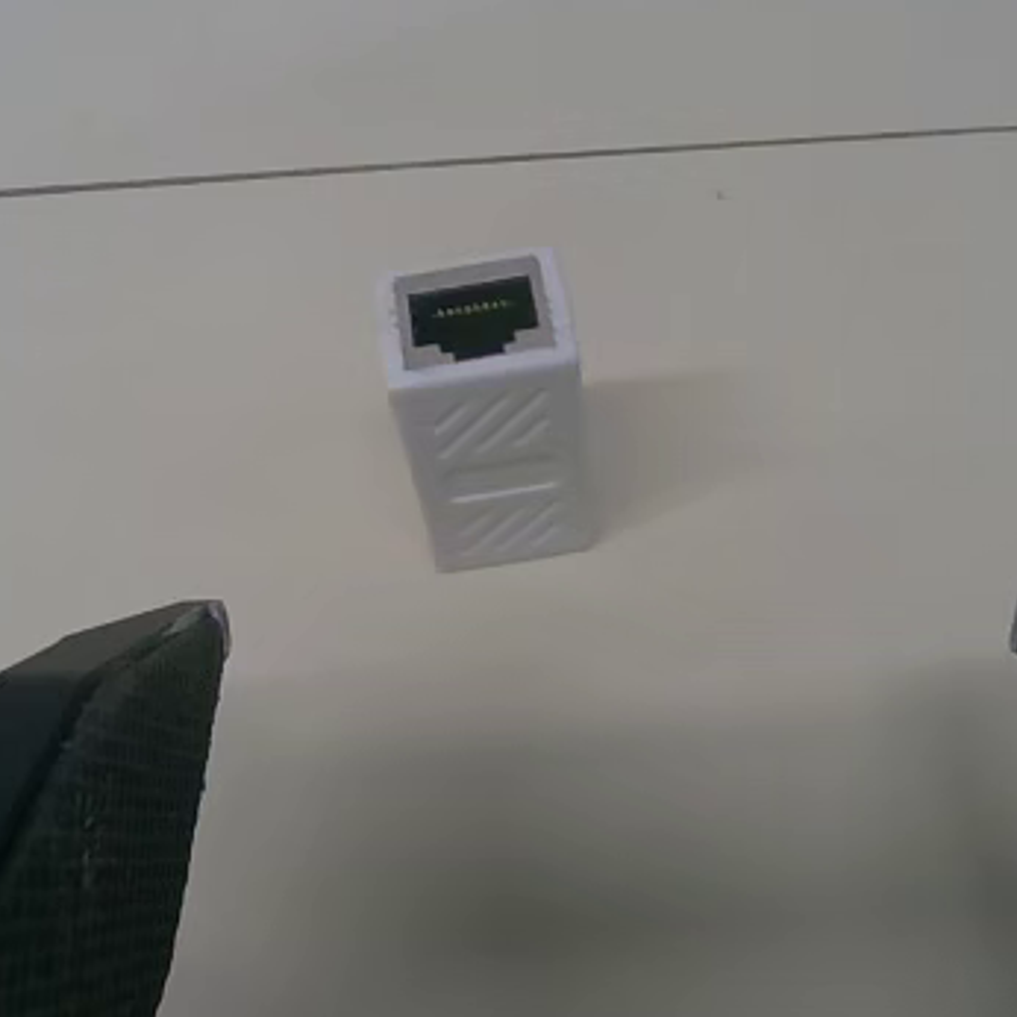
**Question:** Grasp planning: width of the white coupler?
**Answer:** approximately 0.8 inches

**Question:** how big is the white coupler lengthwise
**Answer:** approximately 1.5 inches

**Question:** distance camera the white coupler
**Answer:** approximately 4.9 inches

